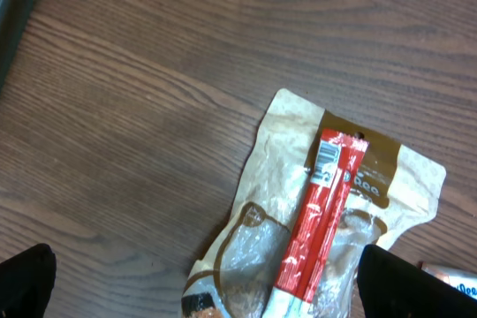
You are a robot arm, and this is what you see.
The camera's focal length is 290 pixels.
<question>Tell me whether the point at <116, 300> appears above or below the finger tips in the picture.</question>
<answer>below</answer>
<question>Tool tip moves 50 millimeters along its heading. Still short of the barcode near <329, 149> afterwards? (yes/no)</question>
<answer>yes</answer>
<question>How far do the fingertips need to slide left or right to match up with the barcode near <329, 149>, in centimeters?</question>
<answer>right 9.4 centimeters</answer>
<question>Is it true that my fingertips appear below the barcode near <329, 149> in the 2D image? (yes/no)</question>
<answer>yes</answer>
